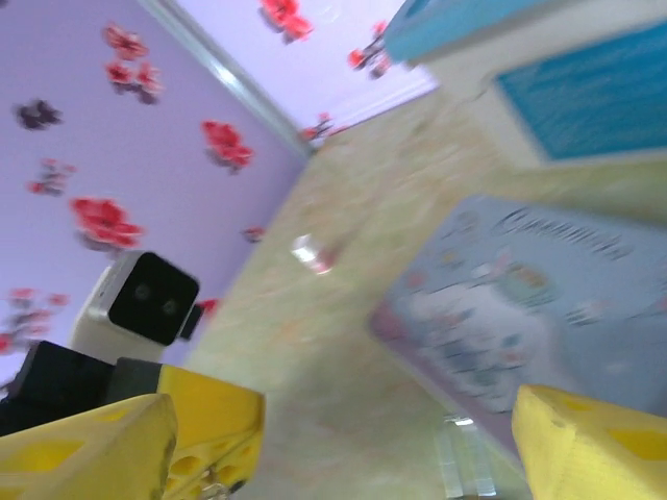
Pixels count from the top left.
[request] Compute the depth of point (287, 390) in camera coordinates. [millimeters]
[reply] approximately 439 mm
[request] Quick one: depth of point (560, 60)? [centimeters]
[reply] approximately 26 cm
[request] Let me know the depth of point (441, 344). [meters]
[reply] approximately 0.24 m
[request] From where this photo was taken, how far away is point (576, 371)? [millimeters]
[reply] approximately 180 mm
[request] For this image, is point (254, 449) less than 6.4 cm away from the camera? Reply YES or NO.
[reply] NO
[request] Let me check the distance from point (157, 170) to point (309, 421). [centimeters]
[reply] approximately 56 cm
